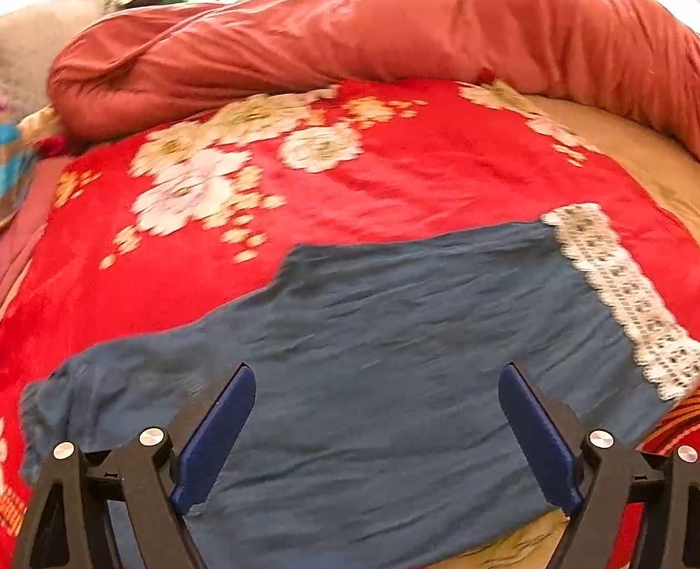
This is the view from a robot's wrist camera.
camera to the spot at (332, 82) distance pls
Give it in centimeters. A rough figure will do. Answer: Estimated at 53 cm.
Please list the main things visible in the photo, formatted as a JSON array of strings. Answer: ["blue garment with lace trim", "red floral blanket", "bunched reddish-orange bedding", "two gripper fingers"]
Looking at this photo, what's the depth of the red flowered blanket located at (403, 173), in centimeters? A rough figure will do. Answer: Its depth is about 37 cm.
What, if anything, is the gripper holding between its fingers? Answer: The gripper is not holding anything between its fingers.
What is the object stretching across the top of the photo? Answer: It is a bunched-up piece of reddish-orange bedding that resembles a comforter.
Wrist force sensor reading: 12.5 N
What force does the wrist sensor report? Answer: The wrist sensor reports a force of 12.5 N.
